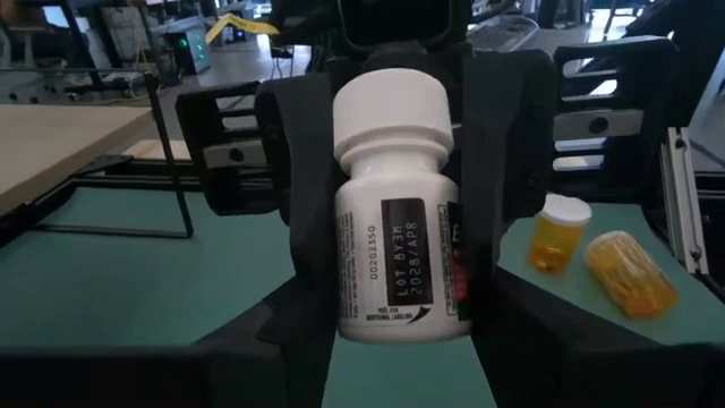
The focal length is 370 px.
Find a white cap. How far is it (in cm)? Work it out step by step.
Location: (393, 98)
Endpoints: (333, 115), (447, 108)
Size in pixels = √((447 − 333)² + (115 − 108)²) = 114 px
Physical size ≈ 3.1 cm
Depth = focal length × physical size / size in pixels = 370 × 3.1 / 114 = 10.1 cm
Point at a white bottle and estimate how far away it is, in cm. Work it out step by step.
Location: (403, 289)
Endpoints: (397, 69), (404, 341)
Size in pixels = √((404 − 397)² + (341 − 69)²) = 272 px
Physical size ≈ 6.8 cm
Depth = focal length × physical size / size in pixels = 370 × 6.8 / 272 = 9.2 cm
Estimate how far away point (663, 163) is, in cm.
39.0
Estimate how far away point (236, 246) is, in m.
0.396
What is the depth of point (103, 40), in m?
3.708
